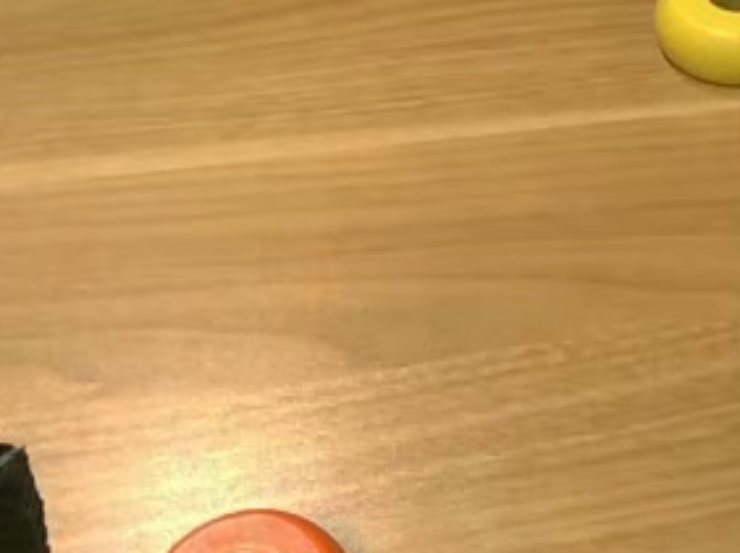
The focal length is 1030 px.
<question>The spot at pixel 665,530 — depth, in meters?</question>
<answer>About 0.220 meters.</answer>
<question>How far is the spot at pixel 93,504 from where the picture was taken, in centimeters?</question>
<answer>Depth: 24.5 centimeters.</answer>
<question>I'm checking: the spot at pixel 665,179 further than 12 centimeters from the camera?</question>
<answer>Yes</answer>
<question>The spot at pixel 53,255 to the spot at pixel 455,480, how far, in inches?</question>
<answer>I get 5.2 inches.</answer>
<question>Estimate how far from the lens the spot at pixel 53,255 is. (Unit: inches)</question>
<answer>I'd estimate 11.7 inches.</answer>
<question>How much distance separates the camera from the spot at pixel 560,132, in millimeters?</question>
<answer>303 millimeters, roughly.</answer>
